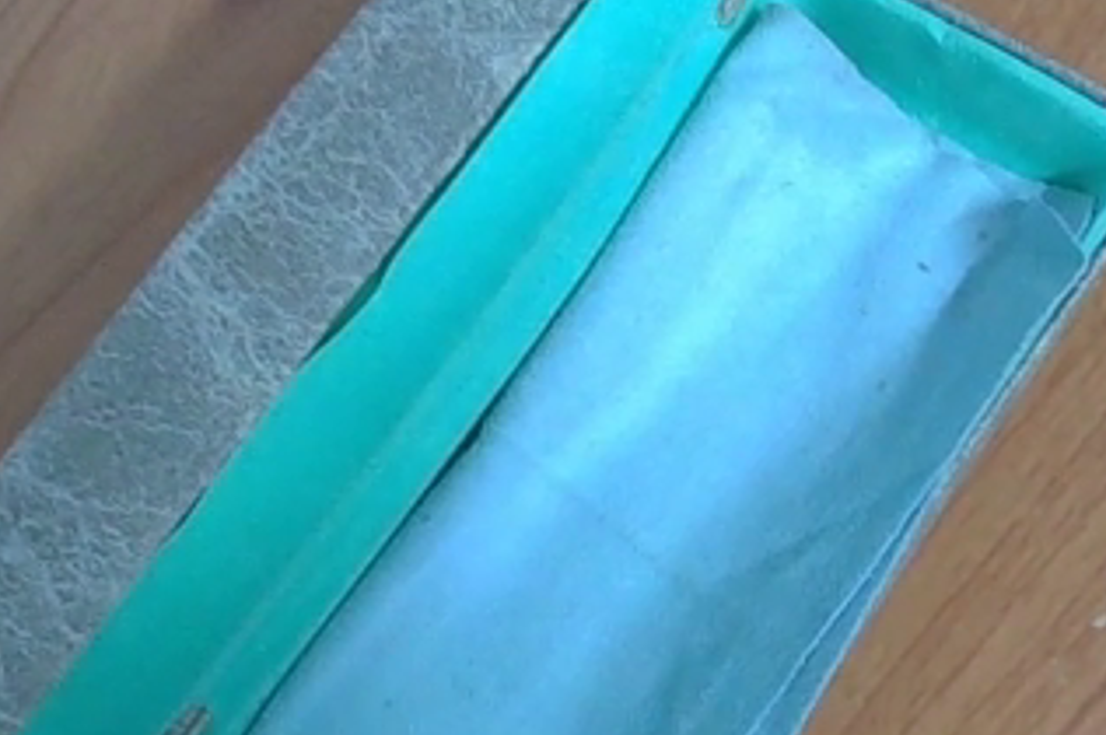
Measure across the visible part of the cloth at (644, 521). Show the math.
Actual span ≈ 5.8 cm
Edge pixels: (492, 413), (837, 658)
Span in pixels = √((837 − 492)² + (658 − 413)²) = 423 px
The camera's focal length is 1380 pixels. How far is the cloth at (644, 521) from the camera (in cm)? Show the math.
Depth = focal length × actual span / span in pixels = 1380 × 5.8 / 423 = 18.9 cm
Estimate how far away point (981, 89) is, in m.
0.197
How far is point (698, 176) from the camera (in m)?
0.193
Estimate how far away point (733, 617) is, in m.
0.183
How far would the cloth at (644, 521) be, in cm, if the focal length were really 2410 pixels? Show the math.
Depth = focal length × actual span / span in pixels = 2410 × 5.8 / 423 = 33.0 cm
